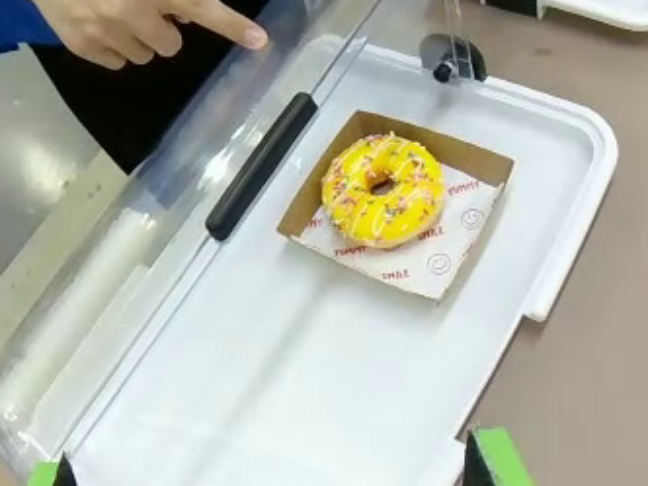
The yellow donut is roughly 90 mm across.
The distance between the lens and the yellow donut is 550 mm.
